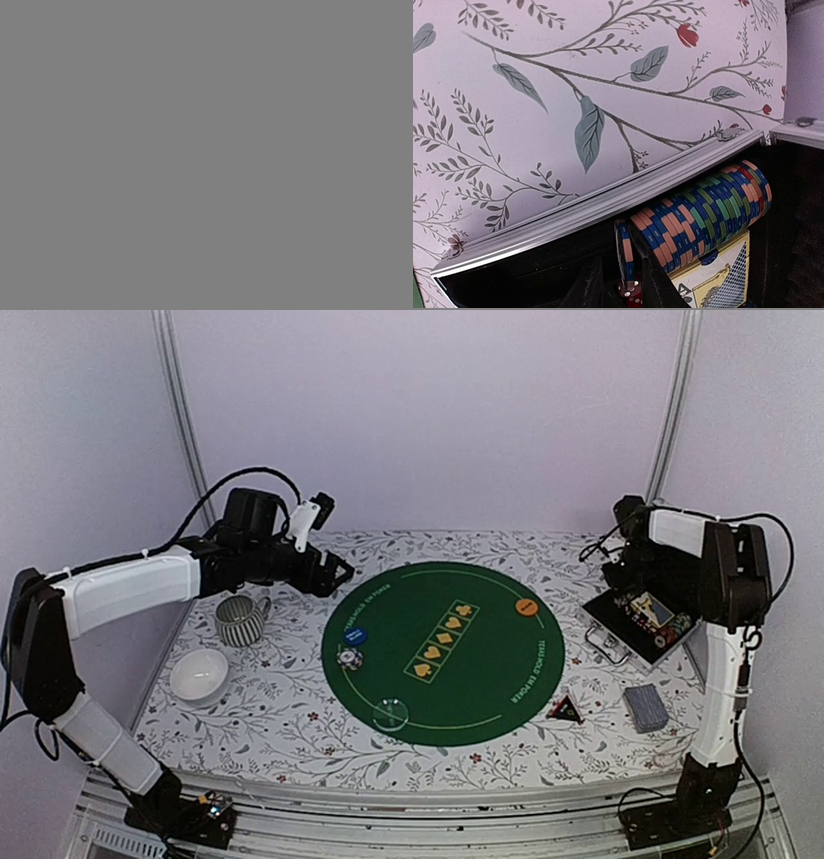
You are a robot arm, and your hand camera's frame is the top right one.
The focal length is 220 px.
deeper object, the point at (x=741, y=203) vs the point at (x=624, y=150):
the point at (x=624, y=150)
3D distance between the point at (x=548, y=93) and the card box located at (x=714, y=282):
15.5 cm
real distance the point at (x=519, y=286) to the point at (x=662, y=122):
13.4 cm
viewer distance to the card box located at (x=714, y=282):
11.8 cm
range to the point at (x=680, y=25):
12.0 cm
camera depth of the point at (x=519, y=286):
10.8 cm
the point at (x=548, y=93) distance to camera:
11.0 cm
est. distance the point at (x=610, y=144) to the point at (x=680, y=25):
8.8 cm
